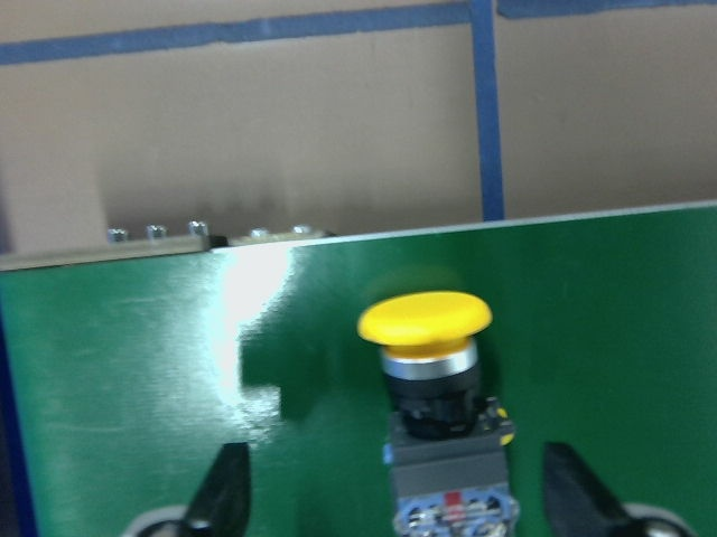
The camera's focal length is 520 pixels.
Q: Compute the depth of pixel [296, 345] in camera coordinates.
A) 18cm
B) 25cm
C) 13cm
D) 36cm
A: A
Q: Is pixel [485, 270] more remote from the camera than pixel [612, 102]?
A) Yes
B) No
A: B
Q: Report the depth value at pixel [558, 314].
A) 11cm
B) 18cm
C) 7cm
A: B
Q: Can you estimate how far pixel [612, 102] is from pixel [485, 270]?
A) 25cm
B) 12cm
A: B
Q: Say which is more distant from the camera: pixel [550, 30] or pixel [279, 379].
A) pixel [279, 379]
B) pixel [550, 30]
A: B
